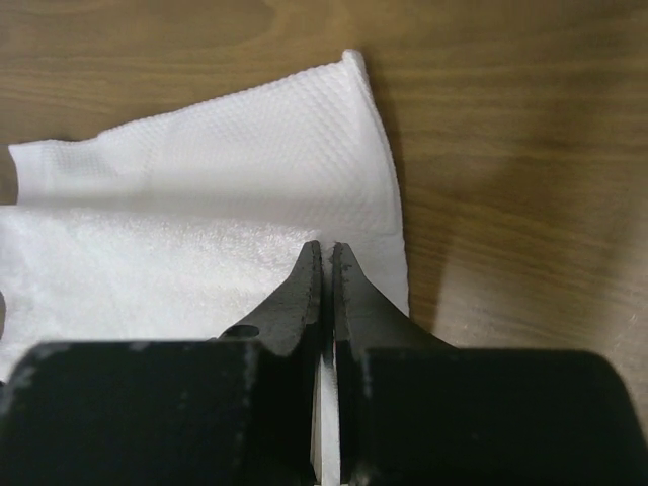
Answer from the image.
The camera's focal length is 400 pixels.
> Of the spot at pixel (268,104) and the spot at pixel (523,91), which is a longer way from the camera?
The spot at pixel (268,104), I'd say.
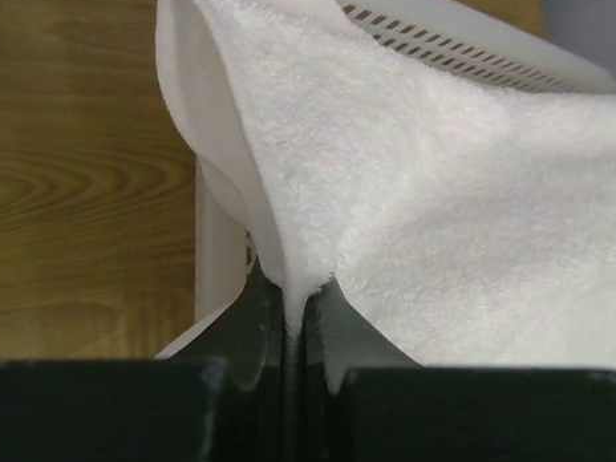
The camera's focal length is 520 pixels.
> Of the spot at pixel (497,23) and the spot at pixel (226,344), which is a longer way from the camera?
The spot at pixel (497,23), I'd say.
